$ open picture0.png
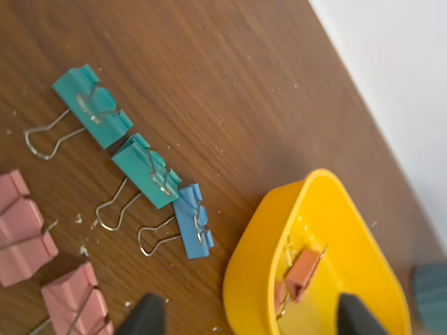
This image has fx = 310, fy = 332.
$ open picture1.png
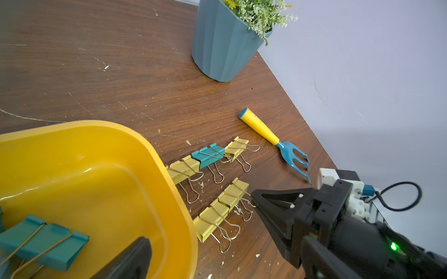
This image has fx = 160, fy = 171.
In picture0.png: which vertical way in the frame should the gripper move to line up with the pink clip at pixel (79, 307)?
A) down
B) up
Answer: A) down
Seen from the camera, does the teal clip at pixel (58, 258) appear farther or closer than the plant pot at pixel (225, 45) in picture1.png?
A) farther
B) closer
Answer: B) closer
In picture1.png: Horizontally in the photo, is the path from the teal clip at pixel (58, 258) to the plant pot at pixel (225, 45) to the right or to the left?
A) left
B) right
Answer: B) right
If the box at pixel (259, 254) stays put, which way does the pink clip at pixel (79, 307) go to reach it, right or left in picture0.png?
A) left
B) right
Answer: B) right
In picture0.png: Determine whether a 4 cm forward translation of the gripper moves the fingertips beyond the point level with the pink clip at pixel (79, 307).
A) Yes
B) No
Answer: B) No
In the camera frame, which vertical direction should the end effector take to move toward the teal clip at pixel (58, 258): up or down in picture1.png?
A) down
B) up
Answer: A) down
